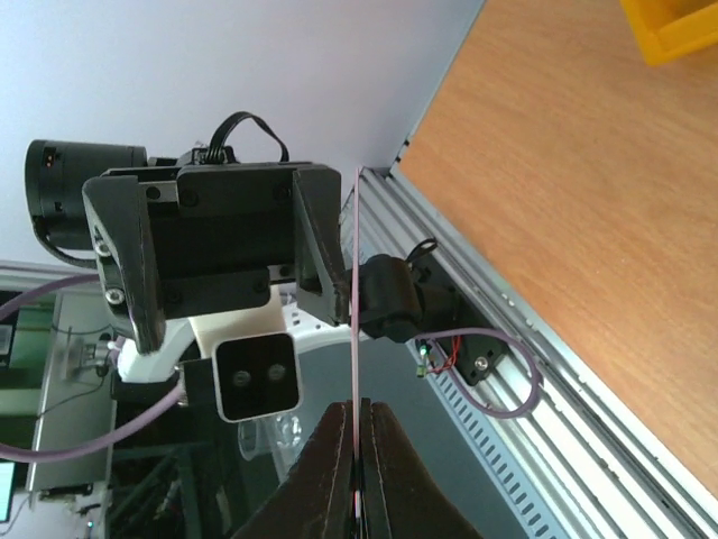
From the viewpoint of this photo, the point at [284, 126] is 667 mm away.
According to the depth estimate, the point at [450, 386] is 548 mm from the camera.
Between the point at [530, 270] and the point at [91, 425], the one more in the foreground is the point at [530, 270].
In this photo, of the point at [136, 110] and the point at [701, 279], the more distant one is the point at [136, 110].
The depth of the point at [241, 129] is 639 mm.
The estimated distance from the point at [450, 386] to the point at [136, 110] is 532 mm.
